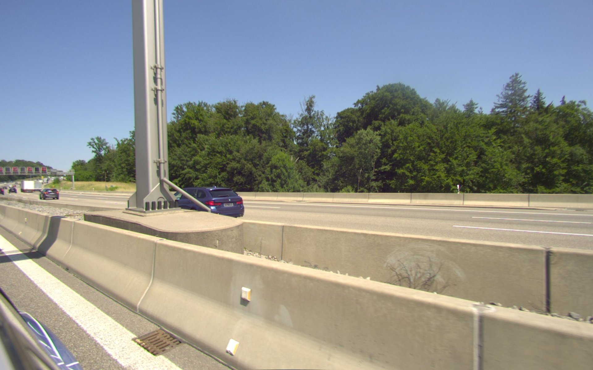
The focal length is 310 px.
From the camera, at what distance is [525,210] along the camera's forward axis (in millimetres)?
16442

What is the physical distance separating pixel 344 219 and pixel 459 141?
135 feet

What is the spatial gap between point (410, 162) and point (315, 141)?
1040 inches

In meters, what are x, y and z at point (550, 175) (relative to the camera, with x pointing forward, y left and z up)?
(41.45, -34.77, 1.12)

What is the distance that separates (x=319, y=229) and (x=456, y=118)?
5097 cm

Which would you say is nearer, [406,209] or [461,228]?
[461,228]

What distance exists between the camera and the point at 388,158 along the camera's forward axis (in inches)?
2287

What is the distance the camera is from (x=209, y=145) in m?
69.5

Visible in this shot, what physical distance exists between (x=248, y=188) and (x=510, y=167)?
46.1 m

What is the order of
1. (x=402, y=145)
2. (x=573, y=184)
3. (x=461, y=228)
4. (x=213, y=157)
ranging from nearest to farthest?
(x=461, y=228) → (x=573, y=184) → (x=402, y=145) → (x=213, y=157)

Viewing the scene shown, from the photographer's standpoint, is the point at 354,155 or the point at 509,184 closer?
the point at 509,184

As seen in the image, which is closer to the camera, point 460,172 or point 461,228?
point 461,228

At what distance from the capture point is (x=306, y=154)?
78087 millimetres

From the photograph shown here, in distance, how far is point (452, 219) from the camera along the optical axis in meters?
12.8

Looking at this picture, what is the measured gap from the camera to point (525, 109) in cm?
5011

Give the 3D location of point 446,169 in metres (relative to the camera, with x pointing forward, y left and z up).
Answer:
(50.33, -25.30, 2.33)

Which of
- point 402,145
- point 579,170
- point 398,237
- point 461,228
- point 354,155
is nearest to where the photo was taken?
point 398,237

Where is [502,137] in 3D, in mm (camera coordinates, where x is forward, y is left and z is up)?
(51537, -35195, 7538)

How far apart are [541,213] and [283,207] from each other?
1304cm

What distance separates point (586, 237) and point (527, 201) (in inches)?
488

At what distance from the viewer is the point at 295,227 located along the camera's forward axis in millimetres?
11191

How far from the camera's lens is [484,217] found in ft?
43.6

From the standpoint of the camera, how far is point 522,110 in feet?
166
